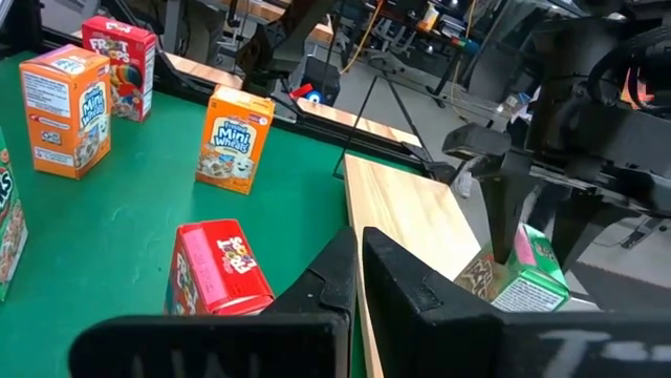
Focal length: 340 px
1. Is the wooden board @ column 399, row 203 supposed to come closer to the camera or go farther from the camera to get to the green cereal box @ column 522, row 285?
closer
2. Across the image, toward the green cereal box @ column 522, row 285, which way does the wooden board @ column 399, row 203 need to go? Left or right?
right
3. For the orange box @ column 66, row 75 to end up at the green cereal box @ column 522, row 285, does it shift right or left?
right
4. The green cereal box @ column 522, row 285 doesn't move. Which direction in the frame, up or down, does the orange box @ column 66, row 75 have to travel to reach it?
down
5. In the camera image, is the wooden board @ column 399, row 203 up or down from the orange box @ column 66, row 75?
down
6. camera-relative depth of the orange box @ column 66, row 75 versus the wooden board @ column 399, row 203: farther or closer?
closer
